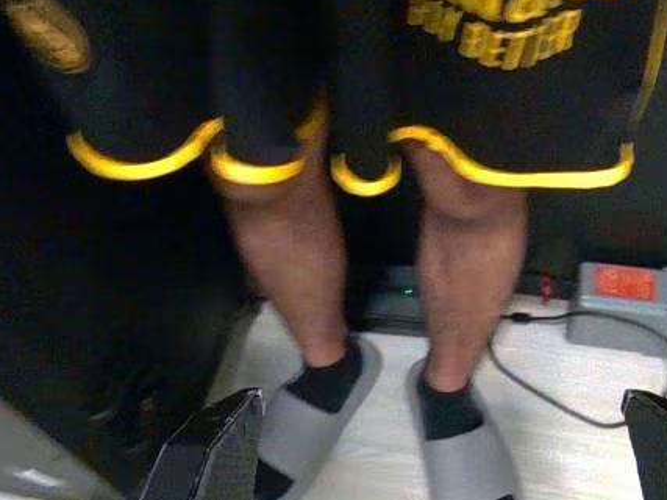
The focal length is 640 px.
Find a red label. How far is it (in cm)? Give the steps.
Position in the image: (625, 282)
Edges: (596, 279), (655, 286)
Apparent span = sqrt((655 - 596)**2 + (286 - 279)**2) = 59 px
True span ~ 7.2 cm
Depth = focal length * true span / apparent span = 640 * 7.2 / 59 = 78.1 cm
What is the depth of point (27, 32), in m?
0.323
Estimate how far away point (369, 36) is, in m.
0.303
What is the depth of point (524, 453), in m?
0.814
